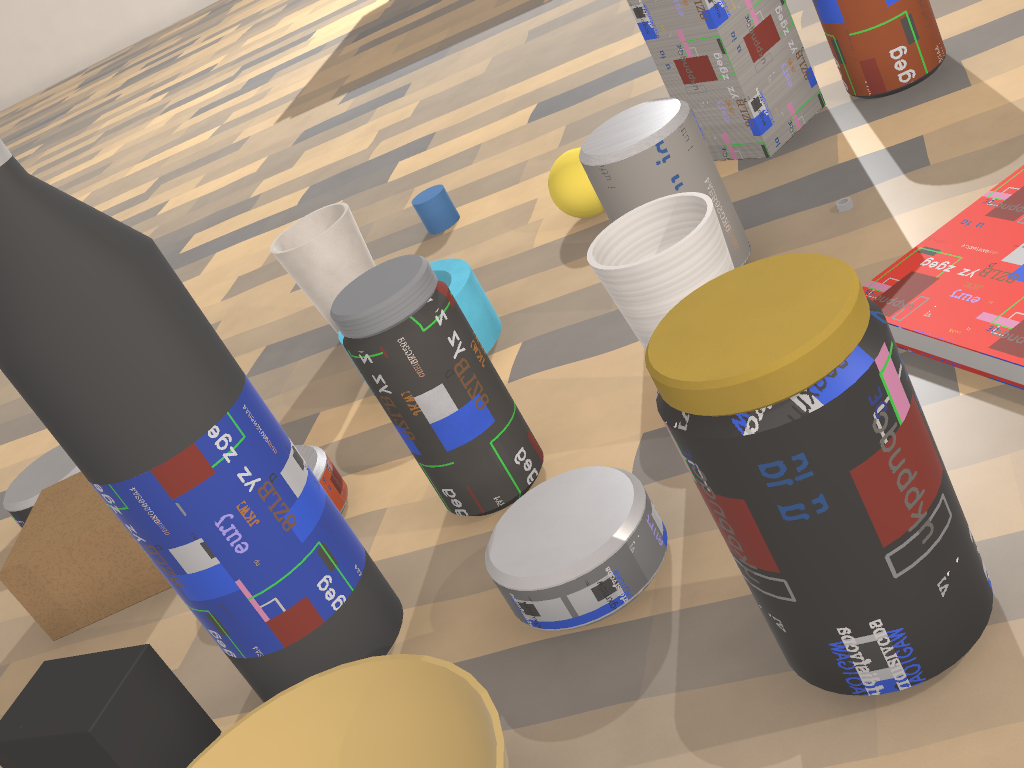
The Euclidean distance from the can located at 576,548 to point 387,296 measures 16.5 centimeters.
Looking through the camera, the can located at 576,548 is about 59.1 centimeters away.
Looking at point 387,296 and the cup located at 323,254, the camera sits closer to point 387,296.
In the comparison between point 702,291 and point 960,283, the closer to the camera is point 702,291.
